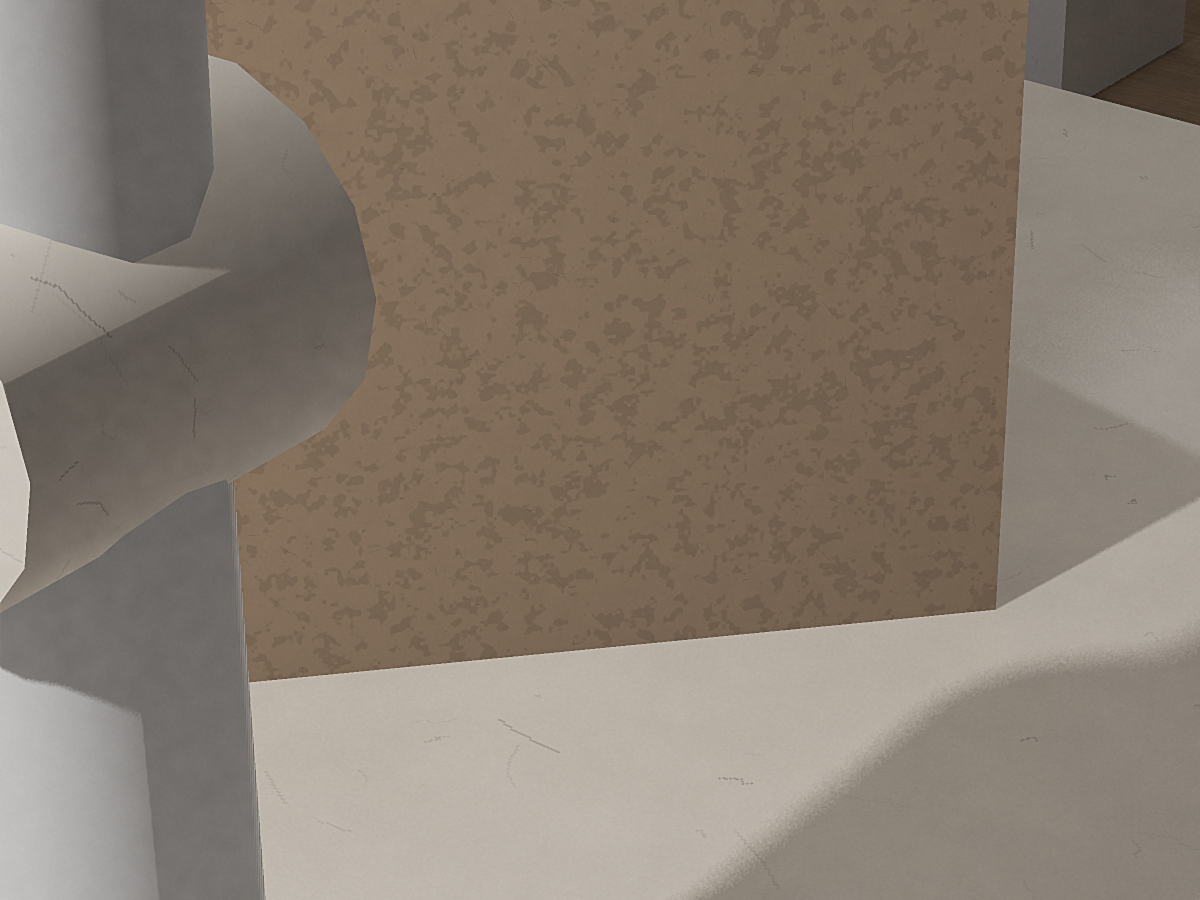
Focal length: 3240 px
1. Which of the point at 67,423 and the point at 1160,537 is at the front, depth-wise?
the point at 67,423
2. Which of the point at 837,230 and the point at 289,138 is at the front, depth-wise?
the point at 289,138
3. Which of the point at 569,341 and the point at 83,685 is at the front, depth-wise?
the point at 83,685
4. Tell me the distance from the camera to the point at 950,492.
about 767 mm
5. What is the Euclidean distance between the point at 289,138 and the point at 83,685?
about 88 mm
